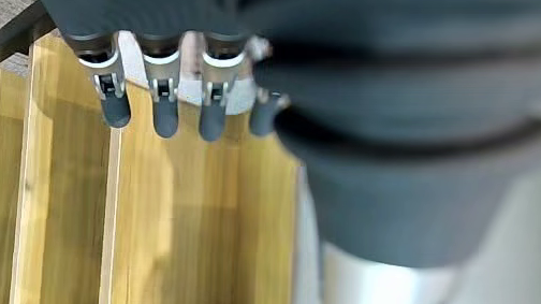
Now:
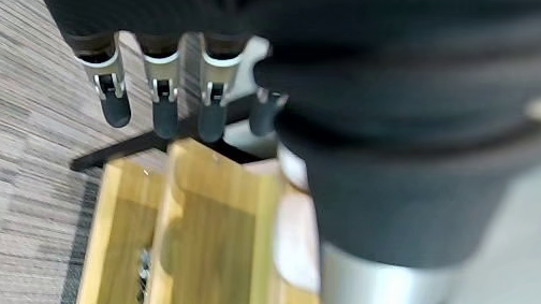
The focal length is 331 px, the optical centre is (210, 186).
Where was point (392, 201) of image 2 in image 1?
on the gripper
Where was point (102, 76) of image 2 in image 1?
on the gripper
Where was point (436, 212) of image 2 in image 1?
on the gripper
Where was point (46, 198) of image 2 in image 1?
out of view
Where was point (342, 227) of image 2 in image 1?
on the gripper
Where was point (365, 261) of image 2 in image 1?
on the gripper
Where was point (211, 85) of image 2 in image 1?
on the gripper
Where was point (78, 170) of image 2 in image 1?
out of view
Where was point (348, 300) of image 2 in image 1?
on the gripper
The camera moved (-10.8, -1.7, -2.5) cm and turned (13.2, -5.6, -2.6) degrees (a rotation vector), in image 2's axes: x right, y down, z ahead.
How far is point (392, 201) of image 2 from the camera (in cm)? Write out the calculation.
Same point in image 1: it moves with the camera, so can't triangulate
Estimated depth ≈ 5.6 cm
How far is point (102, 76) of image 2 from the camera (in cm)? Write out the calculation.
Same point in image 1: it moves with the camera, so can't triangulate
Estimated depth ≈ 14.9 cm
